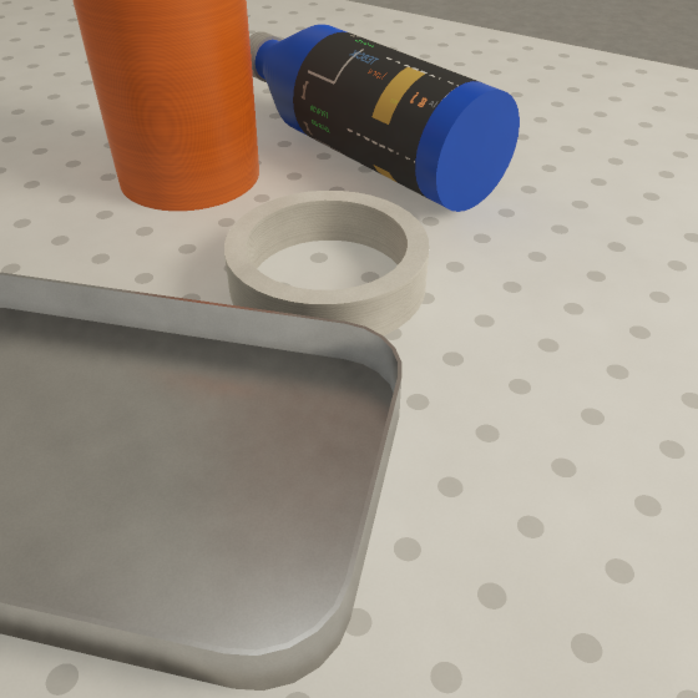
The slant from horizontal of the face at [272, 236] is 90°.
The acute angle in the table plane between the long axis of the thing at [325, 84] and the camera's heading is 41°.
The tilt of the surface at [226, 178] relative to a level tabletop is 89°.
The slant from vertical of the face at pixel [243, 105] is 1°.
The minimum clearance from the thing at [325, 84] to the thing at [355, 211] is 2.6cm.
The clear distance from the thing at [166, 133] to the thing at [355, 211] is 4.9cm.
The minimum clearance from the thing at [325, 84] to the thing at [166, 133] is 2.2cm.
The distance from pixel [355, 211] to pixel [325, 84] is 9.3cm.
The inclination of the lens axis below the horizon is 42°.
